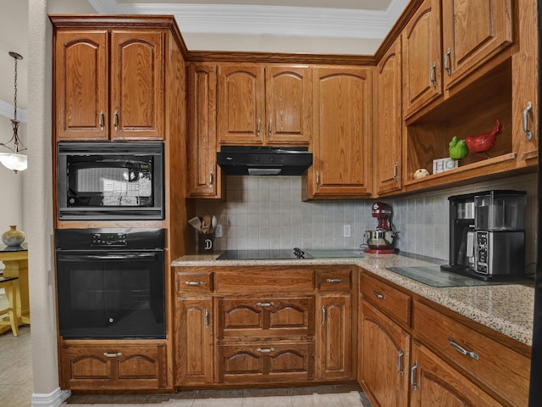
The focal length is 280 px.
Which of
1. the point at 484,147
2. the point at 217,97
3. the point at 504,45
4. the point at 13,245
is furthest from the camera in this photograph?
the point at 13,245

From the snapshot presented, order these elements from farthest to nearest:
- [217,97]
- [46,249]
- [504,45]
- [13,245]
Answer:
1. [13,245]
2. [217,97]
3. [46,249]
4. [504,45]

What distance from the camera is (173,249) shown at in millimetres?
1967

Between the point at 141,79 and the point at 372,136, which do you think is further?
the point at 372,136

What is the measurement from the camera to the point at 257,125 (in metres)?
2.30

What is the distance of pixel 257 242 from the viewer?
264 cm

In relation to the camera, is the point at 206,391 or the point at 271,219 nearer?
the point at 206,391

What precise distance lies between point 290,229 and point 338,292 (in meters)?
0.81

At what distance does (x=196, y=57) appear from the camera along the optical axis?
2273 mm

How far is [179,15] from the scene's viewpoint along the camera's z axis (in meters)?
2.59

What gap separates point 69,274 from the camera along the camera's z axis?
1876 mm

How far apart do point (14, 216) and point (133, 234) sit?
4974mm

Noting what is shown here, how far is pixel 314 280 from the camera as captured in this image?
2020mm

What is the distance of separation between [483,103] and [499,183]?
0.45 m

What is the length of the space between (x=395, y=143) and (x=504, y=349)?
148 centimetres

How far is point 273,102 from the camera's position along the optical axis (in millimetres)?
2314

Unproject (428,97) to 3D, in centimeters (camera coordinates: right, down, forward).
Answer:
(88, -59, 159)

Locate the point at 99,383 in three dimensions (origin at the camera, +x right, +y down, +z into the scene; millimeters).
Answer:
(-1144, 1200, 1889)

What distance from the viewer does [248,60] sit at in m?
2.30

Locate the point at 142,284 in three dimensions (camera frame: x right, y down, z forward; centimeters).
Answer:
(-86, 54, 190)

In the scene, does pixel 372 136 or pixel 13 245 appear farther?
pixel 13 245

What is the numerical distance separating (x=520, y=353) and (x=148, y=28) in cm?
246

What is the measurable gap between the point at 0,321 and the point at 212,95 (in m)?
3.23
